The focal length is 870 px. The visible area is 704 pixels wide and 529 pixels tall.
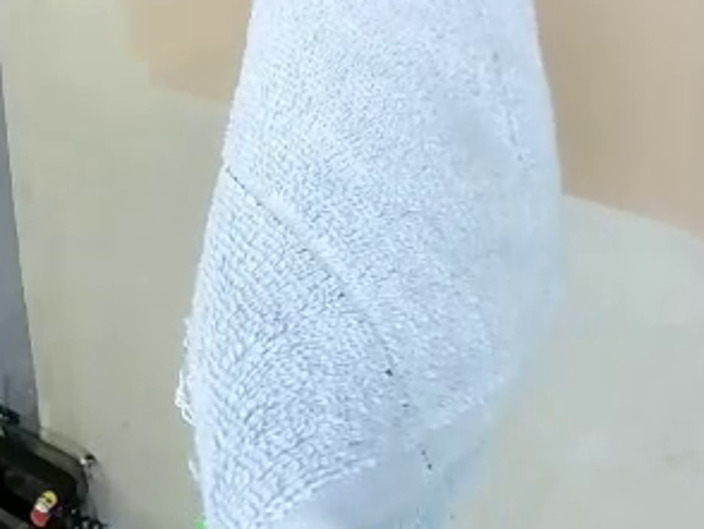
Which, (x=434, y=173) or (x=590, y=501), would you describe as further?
(x=590, y=501)

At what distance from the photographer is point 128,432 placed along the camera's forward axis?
2.376 m

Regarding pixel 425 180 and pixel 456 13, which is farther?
pixel 456 13

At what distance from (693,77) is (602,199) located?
0.357 feet

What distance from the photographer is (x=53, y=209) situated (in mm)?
2104

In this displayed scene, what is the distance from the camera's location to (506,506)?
6.154ft

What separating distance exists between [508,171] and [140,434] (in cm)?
231.0

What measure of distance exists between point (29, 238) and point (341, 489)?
7.327 ft

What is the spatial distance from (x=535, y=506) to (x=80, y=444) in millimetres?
1415

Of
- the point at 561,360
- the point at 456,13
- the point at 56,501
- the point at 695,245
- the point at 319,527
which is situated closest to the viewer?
the point at 319,527

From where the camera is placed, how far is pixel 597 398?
1.659 metres

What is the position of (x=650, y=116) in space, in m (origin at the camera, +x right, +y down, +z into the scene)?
(0.198, -0.098, 0.547)

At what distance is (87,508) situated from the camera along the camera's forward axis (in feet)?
8.700

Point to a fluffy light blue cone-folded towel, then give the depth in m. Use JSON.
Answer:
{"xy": [384, 216], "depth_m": 0.150}

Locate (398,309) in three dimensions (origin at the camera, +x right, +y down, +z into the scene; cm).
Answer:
(0.8, 0.7, 14.5)

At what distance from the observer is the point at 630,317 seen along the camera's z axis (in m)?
1.559

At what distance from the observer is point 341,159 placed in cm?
15.2

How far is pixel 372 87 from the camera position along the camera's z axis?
16.3 cm
